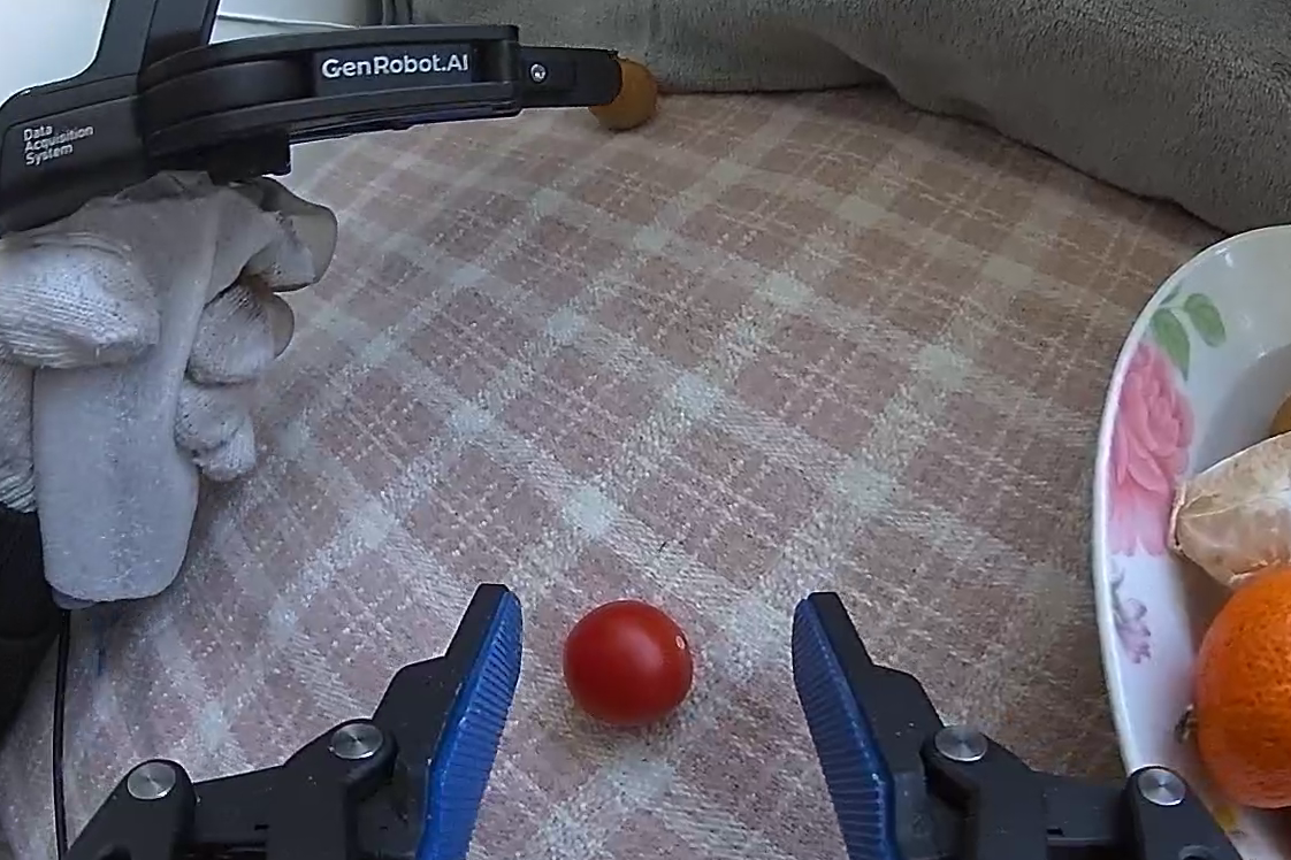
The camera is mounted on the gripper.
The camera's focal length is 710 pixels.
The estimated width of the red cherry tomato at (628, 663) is 25 millimeters.
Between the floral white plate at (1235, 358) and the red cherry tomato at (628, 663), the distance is 145 millimeters.
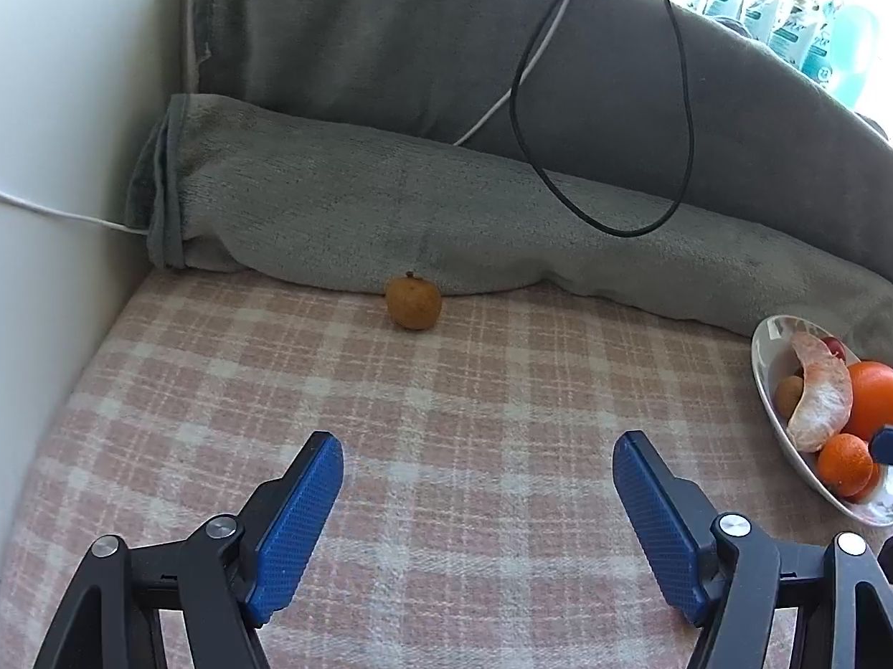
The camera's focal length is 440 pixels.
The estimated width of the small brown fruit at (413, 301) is 31 millimeters.
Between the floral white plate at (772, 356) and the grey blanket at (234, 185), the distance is 353 millimeters.
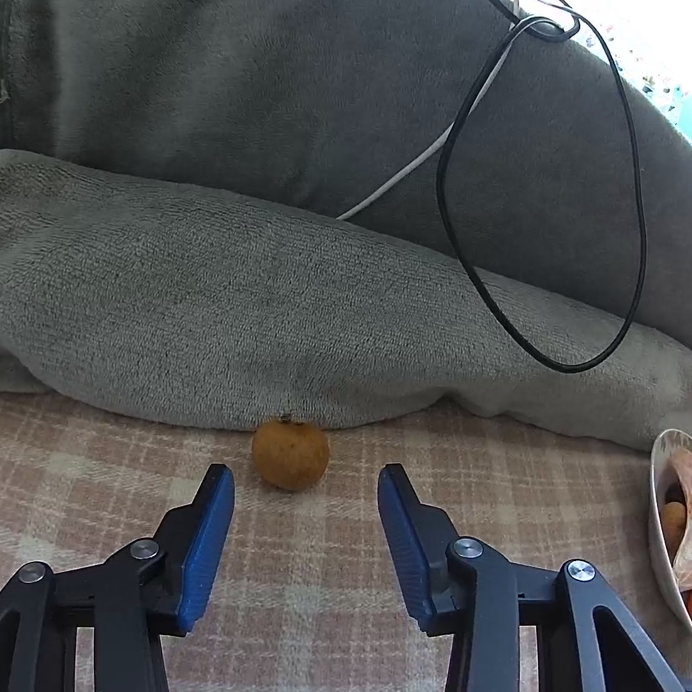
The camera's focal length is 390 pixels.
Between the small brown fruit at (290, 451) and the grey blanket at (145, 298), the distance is 78 millimeters.
